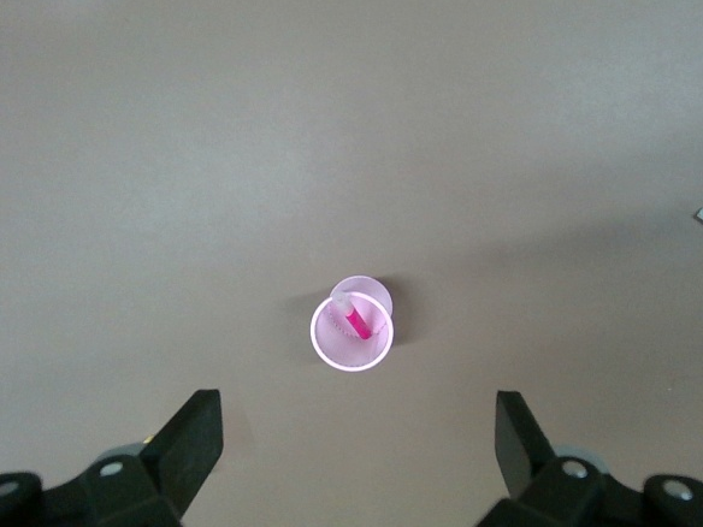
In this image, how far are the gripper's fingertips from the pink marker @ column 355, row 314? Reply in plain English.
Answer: Distance from the fingertips to the pink marker @ column 355, row 314: 36.7 centimetres.
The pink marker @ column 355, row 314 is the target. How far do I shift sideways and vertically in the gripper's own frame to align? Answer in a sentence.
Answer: In gripper coordinates, pointing the fingers straight at the pink marker @ column 355, row 314 calls for a shift of 2.8 centimetres left and 5.1 centimetres down.
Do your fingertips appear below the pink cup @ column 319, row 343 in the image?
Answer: Yes.
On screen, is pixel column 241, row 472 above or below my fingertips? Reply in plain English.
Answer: In the photo, pixel column 241, row 472 is below the fingertips.
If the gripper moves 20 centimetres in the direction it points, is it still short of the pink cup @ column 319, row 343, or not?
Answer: Yes
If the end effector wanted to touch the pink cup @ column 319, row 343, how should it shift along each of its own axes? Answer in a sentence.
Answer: The TCP reaches the pink cup @ column 319, row 343 after a tool-frame translation of 6.7 centimetres left, 8.1 centimetres down and 35.1 centimetres forward.
